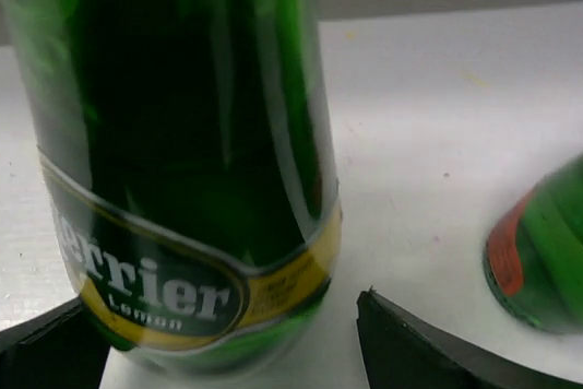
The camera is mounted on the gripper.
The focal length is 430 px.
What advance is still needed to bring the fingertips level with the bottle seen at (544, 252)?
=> 14 mm
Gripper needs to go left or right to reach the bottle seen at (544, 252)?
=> right
